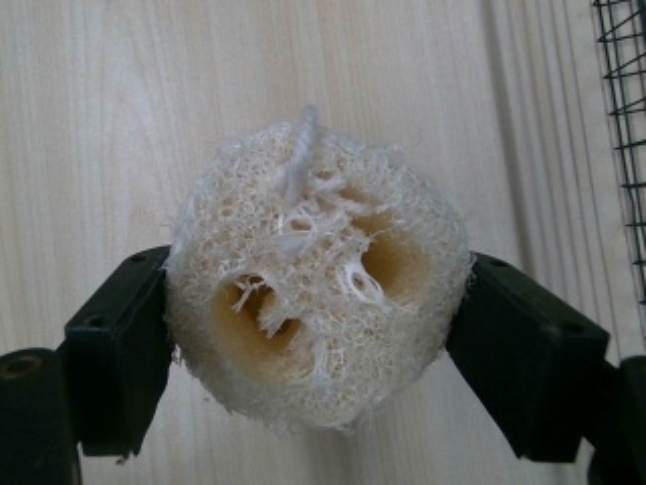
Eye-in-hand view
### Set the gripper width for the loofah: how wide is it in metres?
0.050 m

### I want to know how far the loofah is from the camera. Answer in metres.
0.070 m

